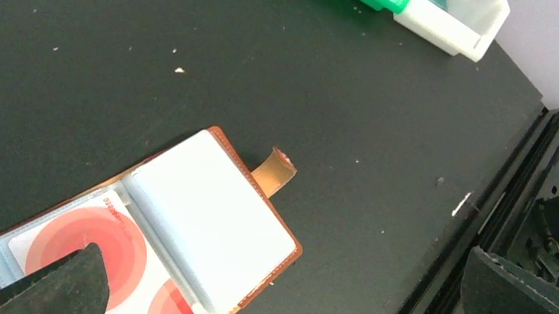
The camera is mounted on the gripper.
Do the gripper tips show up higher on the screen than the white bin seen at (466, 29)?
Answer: no
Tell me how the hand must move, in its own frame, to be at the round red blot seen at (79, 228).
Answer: left 10.4 cm / down 5.5 cm / forward 8.3 cm
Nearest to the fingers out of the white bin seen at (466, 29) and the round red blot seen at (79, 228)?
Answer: the round red blot
